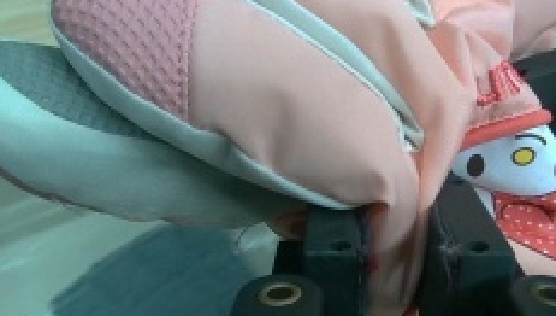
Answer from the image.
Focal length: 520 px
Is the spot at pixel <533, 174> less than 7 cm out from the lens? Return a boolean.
False
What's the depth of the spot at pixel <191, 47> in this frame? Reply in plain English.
Looking through the camera, the spot at pixel <191, 47> is about 7.9 cm away.
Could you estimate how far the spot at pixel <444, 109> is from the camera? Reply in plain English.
The photo places the spot at pixel <444, 109> at a depth of 8.9 cm.
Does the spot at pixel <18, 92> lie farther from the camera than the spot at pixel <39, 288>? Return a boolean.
False
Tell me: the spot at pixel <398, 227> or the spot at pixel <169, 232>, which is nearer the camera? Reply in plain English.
Measured from the camera, the closer of the spot at pixel <398, 227> and the spot at pixel <169, 232> is the spot at pixel <398, 227>.
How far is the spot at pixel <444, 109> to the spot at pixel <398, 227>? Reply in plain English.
The estimated distance from the spot at pixel <398, 227> to the spot at pixel <444, 109> is 2.2 cm.
